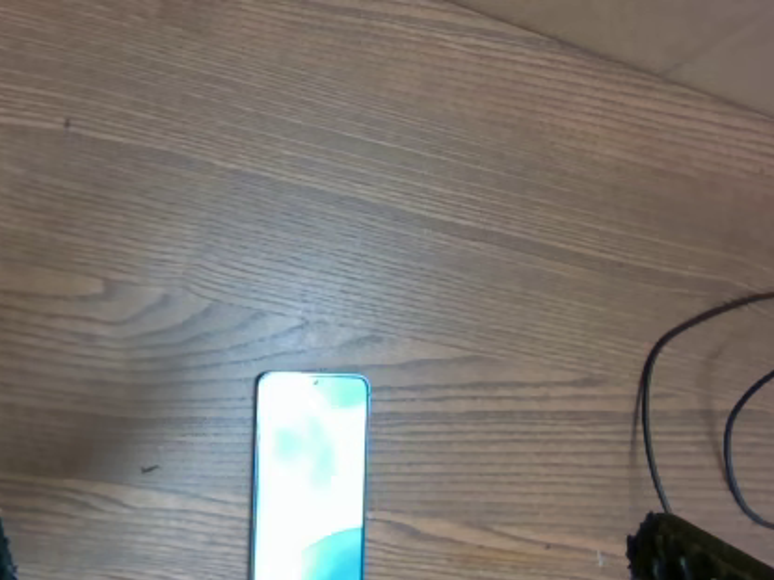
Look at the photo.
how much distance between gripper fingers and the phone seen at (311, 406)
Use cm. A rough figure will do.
30cm.
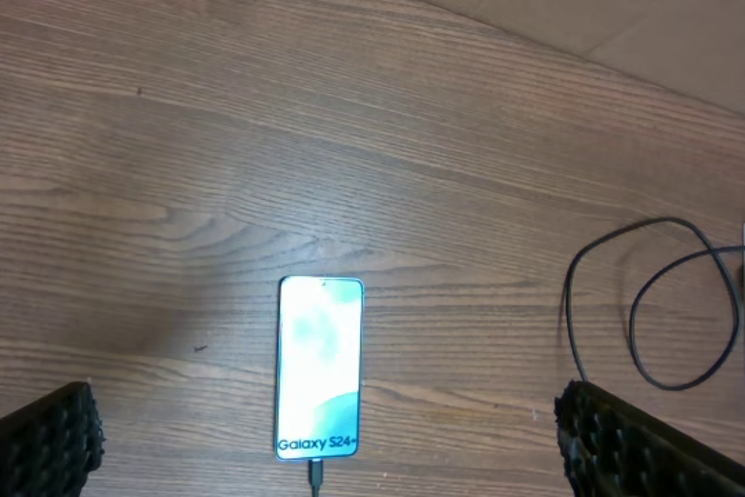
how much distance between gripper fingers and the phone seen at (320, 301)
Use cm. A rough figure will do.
30cm.
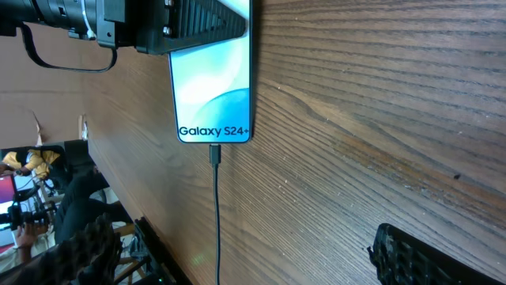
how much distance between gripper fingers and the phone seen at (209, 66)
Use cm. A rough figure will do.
18cm.
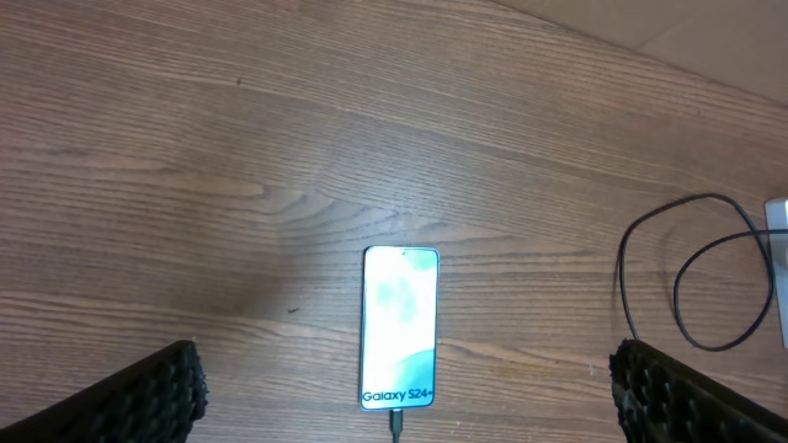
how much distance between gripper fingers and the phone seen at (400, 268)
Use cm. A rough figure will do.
30cm.
